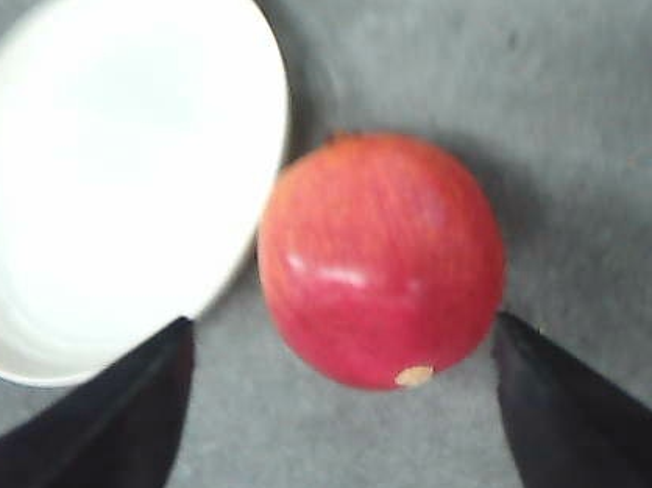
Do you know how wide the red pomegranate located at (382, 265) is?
Something like 7.3 cm.
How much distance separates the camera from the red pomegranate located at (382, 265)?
Roughly 19.2 cm from the viewpoint.
